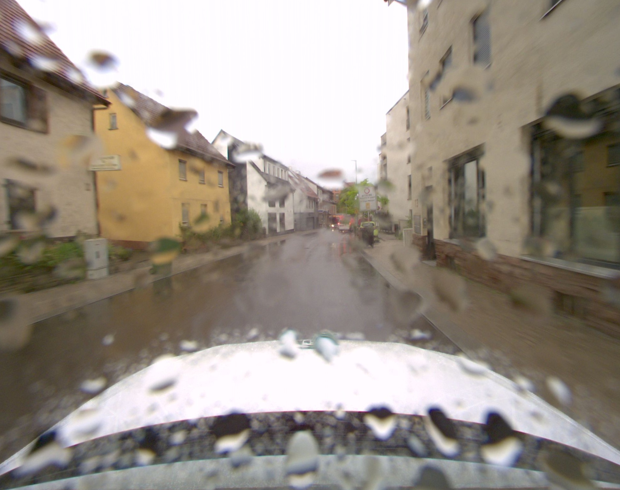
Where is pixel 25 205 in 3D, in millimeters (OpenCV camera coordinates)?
(-7528, -1049, 8041)

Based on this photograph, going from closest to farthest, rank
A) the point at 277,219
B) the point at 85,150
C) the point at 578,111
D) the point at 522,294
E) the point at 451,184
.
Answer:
the point at 578,111 < the point at 522,294 < the point at 451,184 < the point at 85,150 < the point at 277,219

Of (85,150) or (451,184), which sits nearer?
(451,184)

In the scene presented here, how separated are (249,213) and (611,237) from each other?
2571cm

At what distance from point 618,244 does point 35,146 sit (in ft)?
41.2

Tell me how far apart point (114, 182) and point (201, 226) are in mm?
5241

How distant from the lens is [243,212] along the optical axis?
28.0m

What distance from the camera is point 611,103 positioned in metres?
3.86

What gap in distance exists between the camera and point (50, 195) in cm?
882

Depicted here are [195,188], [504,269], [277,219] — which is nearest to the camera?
[504,269]

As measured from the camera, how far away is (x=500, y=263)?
6.32 metres

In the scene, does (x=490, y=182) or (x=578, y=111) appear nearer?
(x=578, y=111)

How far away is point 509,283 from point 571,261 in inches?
55.9

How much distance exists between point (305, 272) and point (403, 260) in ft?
13.7

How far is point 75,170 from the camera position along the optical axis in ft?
31.8

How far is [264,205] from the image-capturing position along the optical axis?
31.5 meters

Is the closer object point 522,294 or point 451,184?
point 522,294

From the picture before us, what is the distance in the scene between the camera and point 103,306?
29.7ft

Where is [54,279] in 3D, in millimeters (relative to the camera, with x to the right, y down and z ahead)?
(-6586, 854, 7983)

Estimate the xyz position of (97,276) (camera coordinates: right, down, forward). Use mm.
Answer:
(-6138, 866, 8932)

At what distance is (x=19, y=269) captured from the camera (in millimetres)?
7394

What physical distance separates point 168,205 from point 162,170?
6.07 feet

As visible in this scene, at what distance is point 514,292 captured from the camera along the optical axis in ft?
19.4
